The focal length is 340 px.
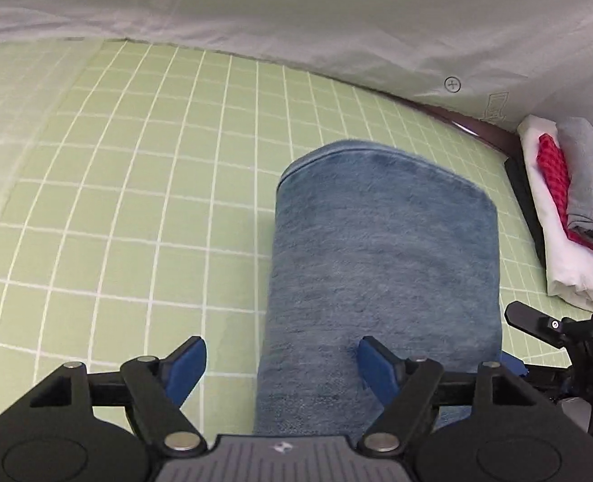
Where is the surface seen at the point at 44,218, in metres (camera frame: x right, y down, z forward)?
(-0.198, -0.022, 0.213)

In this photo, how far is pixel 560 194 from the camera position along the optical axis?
1.450 ft

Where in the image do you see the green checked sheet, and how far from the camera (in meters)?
[100, 205], 0.238 meters

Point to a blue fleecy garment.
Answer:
(380, 252)

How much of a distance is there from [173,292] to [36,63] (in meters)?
0.38

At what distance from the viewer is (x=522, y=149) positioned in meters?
0.56

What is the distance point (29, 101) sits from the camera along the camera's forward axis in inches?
10.32

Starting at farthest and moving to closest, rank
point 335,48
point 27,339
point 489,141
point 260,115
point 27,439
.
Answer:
point 489,141, point 335,48, point 260,115, point 27,339, point 27,439

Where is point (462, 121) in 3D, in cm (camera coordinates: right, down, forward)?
(32.2, -23.5, 57.1)

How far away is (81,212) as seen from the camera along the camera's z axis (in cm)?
22.8

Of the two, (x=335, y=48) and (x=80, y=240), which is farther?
(x=335, y=48)

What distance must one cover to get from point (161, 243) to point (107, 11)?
16.12 inches

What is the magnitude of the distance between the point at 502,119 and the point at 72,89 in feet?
2.34

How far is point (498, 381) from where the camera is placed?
0.08 m

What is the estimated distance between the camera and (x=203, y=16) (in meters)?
0.40

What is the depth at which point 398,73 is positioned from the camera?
473mm

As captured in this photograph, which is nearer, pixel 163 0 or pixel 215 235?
pixel 215 235

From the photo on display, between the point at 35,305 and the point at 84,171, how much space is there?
0.416ft

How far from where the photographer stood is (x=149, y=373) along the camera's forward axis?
0.08 m
